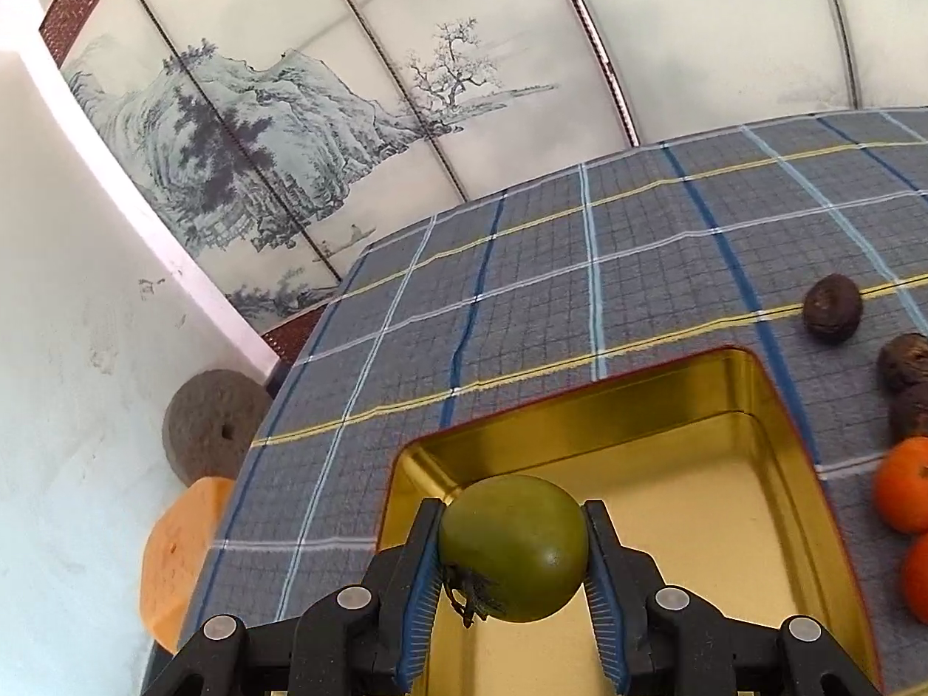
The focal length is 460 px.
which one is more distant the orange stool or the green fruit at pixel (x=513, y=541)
The orange stool
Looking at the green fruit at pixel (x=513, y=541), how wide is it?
3.4 centimetres
